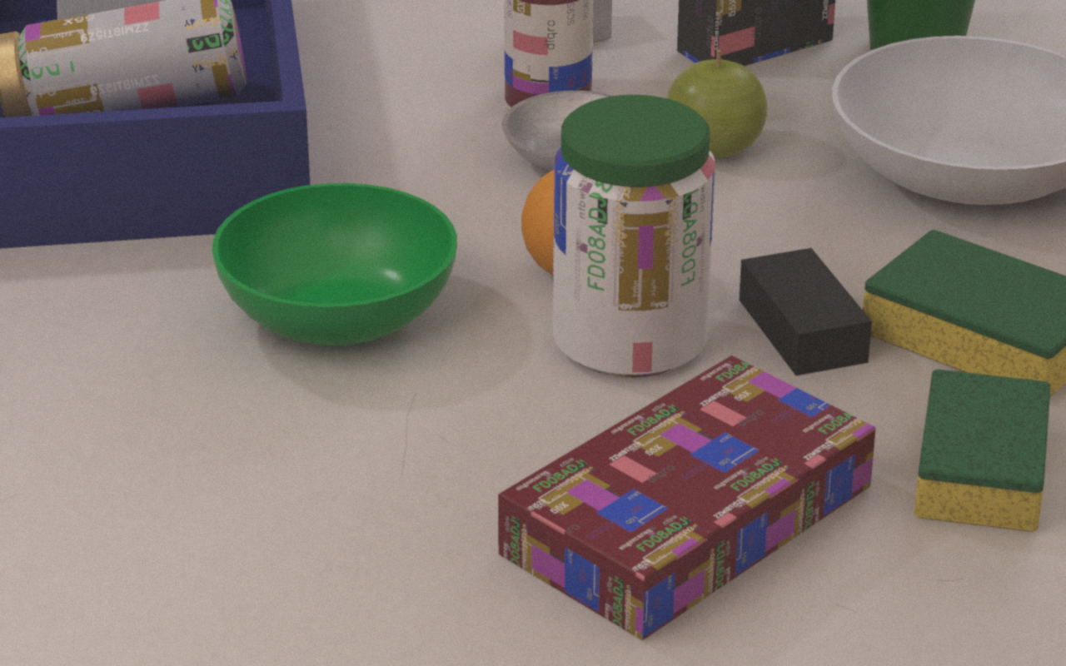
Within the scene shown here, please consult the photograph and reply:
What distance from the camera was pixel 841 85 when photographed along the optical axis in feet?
4.958

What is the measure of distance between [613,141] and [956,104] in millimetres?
358

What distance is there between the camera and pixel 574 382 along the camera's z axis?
4.337ft

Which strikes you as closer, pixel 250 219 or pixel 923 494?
pixel 923 494

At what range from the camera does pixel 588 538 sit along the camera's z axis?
3.772ft

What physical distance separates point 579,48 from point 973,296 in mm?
334

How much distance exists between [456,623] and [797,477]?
0.565 ft

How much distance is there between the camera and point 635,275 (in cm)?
128.6

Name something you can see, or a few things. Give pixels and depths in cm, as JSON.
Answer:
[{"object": "bowl", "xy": [335, 260], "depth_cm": 140.6}, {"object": "jar", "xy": [632, 235], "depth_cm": 127.3}]

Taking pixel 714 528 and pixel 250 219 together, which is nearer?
pixel 714 528

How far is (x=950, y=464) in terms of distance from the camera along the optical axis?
1210 millimetres

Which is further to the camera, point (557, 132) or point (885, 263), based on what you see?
point (557, 132)

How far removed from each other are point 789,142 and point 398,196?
27.1cm

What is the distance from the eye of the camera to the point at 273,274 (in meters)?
1.391

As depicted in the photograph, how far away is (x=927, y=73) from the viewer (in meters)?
1.559

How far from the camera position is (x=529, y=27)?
1540 mm

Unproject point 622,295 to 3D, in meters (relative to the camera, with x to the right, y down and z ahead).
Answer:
(0.045, -0.019, 1.293)

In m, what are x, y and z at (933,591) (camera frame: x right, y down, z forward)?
(0.182, 0.118, 1.176)
